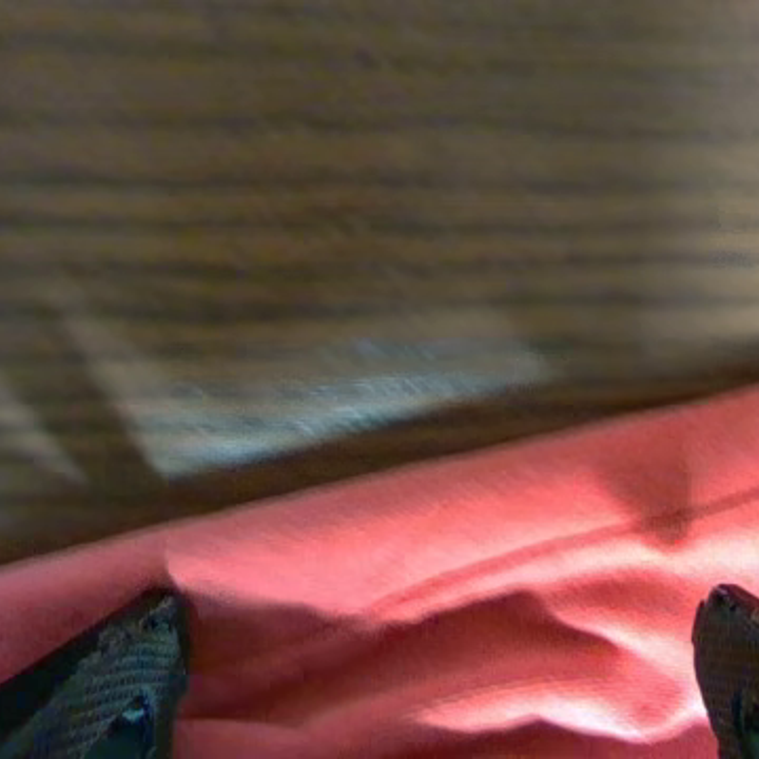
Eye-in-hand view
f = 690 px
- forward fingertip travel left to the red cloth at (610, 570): 17 mm
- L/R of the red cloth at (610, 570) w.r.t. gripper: Right
